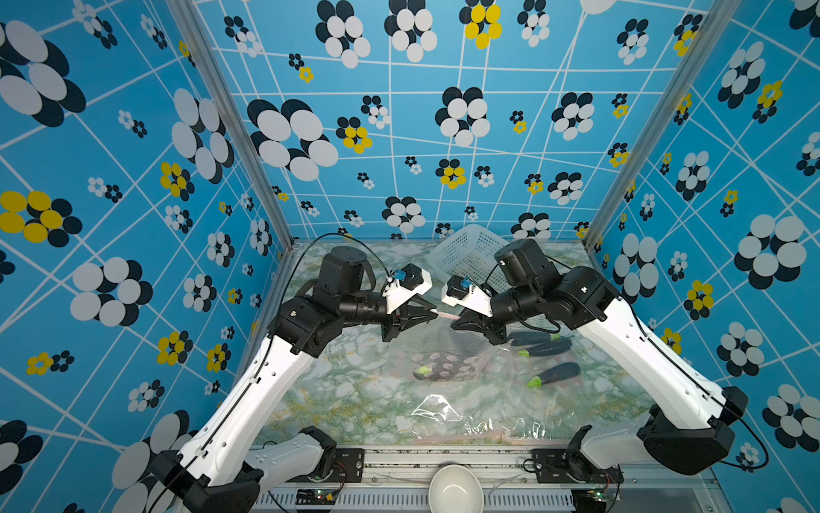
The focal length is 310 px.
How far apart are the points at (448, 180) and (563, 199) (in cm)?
42.1
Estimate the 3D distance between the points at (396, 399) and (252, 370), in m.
0.515
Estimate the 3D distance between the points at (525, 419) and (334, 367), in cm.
54.1
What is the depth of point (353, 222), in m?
1.214
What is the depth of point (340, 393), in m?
0.871
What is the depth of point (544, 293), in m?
0.480
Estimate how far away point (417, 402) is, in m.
0.848
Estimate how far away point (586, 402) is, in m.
0.848
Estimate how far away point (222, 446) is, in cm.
38.1
